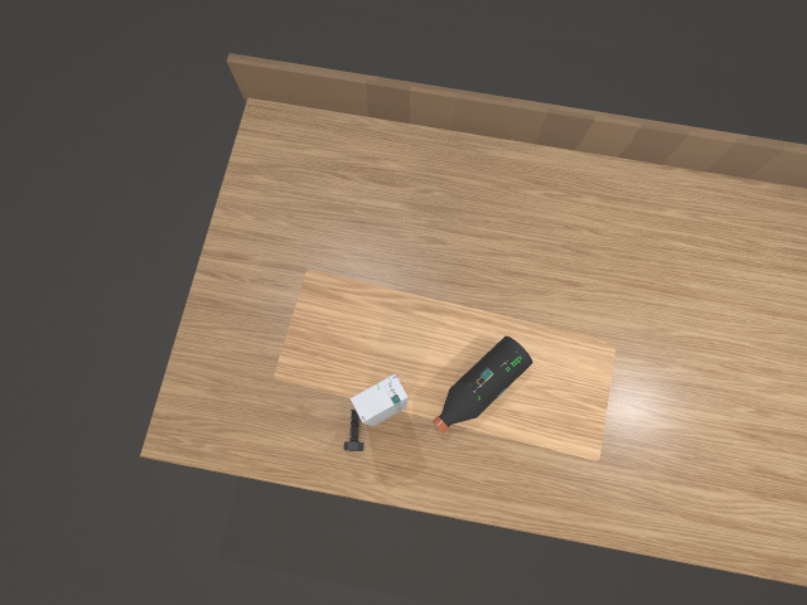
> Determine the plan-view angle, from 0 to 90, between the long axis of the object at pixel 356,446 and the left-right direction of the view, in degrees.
89
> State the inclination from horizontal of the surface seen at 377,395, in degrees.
0
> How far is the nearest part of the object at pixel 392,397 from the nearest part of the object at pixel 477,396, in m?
0.051
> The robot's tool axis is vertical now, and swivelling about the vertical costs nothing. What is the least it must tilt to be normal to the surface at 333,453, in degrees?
0
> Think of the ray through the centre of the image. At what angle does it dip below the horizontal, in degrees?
75
